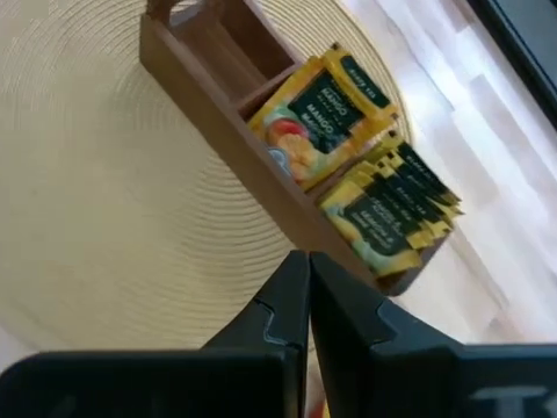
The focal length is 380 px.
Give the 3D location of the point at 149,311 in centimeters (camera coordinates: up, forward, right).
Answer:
(-6.6, 24.3, -8.3)

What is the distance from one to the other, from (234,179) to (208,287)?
0.267 ft

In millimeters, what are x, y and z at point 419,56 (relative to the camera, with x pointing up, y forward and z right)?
(159, 392, 147)

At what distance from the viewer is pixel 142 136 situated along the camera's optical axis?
0.879 ft

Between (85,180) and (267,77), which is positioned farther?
(267,77)

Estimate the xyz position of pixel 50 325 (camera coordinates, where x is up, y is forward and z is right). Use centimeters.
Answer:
(-6.9, 22.2, -13.5)

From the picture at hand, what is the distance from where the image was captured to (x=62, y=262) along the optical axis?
0.232 metres

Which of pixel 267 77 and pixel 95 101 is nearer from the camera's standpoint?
pixel 95 101

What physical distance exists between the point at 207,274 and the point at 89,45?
0.183 metres

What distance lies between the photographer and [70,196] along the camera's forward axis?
24.2cm

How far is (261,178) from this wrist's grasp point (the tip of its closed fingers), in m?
0.159

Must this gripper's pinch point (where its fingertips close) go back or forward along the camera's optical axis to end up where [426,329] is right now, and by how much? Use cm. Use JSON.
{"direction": "back", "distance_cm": 4.4}

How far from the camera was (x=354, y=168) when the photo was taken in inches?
9.32

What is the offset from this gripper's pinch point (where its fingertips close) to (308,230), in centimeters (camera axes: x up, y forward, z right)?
(0.4, 15.1, 0.9)

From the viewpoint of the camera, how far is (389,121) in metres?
0.251

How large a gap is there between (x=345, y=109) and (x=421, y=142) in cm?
14.8

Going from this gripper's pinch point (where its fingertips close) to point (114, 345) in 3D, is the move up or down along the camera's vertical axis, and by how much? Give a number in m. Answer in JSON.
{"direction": "down", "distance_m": 0.065}

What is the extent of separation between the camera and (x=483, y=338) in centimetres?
33.6

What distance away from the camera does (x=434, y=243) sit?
23.9 cm

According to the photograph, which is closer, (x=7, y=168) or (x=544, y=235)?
(x=7, y=168)

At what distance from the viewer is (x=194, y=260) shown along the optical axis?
0.857 feet

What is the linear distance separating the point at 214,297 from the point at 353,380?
0.201 metres

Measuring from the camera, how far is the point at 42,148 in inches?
9.56

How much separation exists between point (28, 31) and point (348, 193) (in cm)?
24.2

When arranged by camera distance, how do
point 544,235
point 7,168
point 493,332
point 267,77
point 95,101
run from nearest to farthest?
point 7,168
point 95,101
point 267,77
point 493,332
point 544,235

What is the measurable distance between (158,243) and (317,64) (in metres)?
0.159

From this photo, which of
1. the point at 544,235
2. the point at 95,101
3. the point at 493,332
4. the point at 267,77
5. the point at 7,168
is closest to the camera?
the point at 7,168
